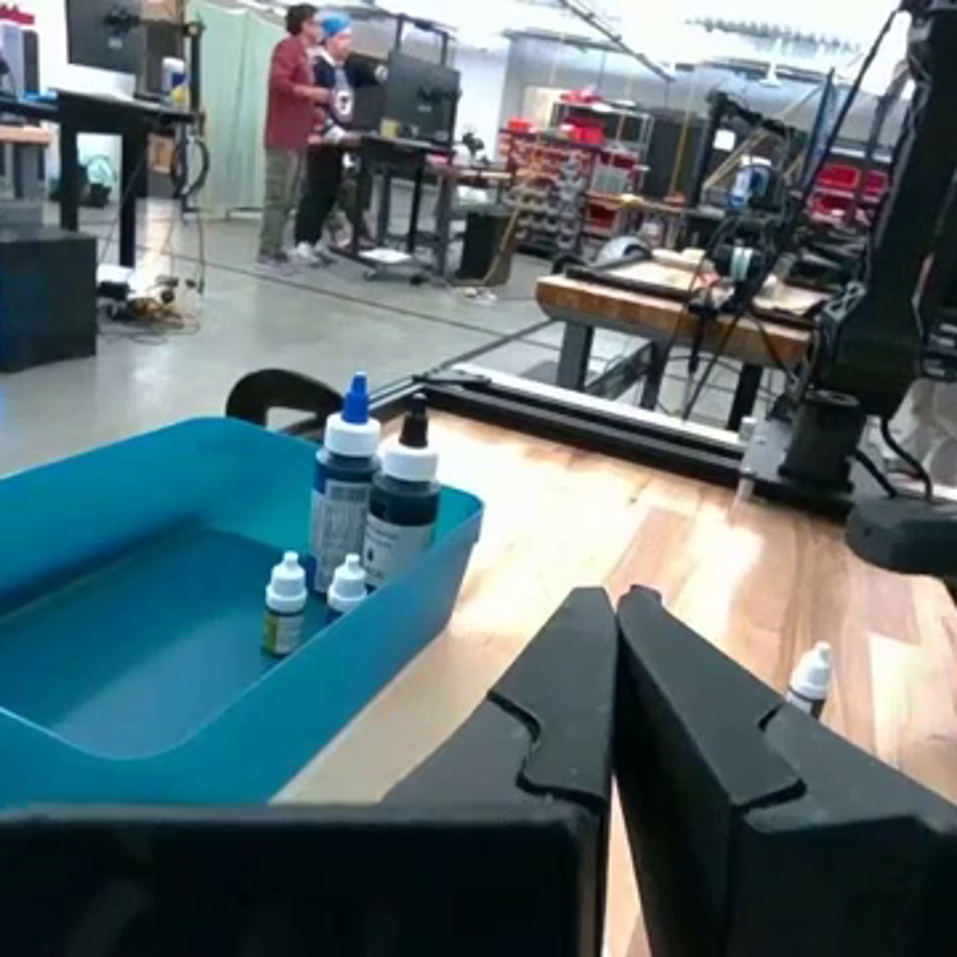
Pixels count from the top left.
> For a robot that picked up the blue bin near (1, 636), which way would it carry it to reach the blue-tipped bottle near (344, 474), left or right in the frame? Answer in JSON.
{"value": "right"}
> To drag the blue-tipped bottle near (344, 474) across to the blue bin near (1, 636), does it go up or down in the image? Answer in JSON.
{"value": "down"}
